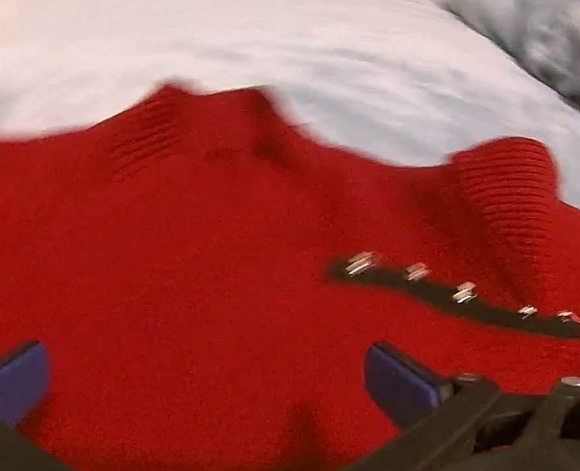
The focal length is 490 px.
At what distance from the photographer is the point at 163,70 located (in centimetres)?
38.5

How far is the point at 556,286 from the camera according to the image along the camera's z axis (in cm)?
26.0

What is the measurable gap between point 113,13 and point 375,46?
0.296m

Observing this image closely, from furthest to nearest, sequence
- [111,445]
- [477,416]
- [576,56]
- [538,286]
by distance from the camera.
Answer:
[576,56]
[538,286]
[111,445]
[477,416]

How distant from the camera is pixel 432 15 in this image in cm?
69.1

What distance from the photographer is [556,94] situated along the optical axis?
603mm

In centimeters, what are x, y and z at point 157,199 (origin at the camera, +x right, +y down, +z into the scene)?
(-6.8, -1.9, 24.2)

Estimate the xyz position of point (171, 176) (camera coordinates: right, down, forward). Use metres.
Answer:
(-0.064, -0.033, 0.258)

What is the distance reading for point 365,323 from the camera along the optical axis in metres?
0.218

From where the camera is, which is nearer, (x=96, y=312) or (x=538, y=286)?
(x=96, y=312)

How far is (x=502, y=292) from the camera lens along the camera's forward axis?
254 millimetres

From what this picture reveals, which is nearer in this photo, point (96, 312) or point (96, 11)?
point (96, 312)

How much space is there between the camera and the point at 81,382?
16.2cm

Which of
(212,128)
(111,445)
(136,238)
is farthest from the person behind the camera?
(212,128)

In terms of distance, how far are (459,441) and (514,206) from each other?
0.704 feet

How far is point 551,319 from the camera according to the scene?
244 millimetres

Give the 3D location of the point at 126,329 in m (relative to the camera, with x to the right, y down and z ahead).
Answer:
(-0.063, 0.037, 0.180)

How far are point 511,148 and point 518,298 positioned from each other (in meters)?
0.089

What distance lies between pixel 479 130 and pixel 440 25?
0.313 meters

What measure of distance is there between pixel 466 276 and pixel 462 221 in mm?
33

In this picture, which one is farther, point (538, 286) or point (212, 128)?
point (212, 128)

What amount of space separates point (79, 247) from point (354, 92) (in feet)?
0.988

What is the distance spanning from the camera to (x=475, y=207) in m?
0.269
